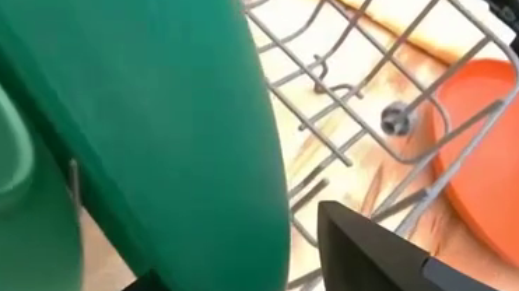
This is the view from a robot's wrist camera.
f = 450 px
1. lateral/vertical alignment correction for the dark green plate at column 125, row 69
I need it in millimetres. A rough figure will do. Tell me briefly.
27 millimetres left and 43 millimetres up.
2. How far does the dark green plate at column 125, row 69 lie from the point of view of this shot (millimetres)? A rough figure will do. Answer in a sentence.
The depth is 67 millimetres.
